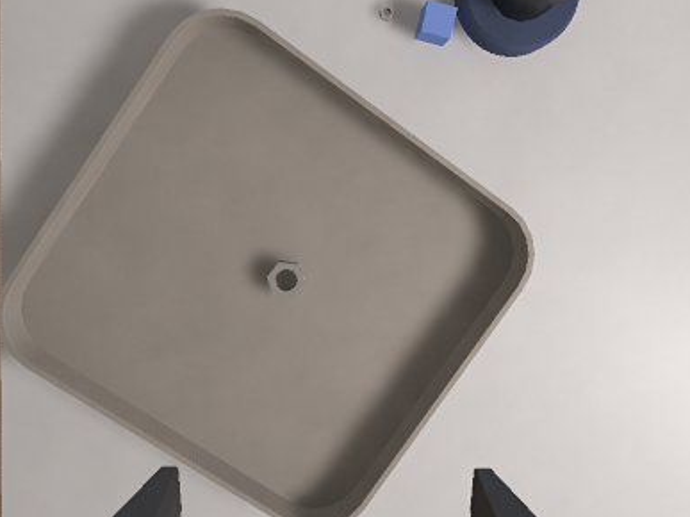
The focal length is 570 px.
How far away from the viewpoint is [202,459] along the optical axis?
0.434m

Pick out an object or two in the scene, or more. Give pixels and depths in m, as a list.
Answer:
- cube (435, 24): 0.415 m
- nut (291, 289): 0.431 m
- tray (204, 246): 0.434 m

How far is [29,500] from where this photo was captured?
44.3 centimetres

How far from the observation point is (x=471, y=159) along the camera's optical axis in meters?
0.450

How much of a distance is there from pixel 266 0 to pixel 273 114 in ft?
0.271

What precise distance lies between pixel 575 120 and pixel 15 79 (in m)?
0.422

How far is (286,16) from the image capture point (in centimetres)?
42.5

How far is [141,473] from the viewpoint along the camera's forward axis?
1.477 ft

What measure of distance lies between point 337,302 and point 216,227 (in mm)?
110

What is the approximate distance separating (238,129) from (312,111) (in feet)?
0.189

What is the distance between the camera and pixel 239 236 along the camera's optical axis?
0.435 metres

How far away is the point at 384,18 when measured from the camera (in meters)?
0.428

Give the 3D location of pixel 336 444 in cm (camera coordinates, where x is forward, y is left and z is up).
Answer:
(46.0, 0.7, -15.0)

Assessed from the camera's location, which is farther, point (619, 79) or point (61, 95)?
point (619, 79)

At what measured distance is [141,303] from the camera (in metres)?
0.433

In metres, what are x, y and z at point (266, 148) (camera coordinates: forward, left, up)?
(0.431, 0.059, 0.083)
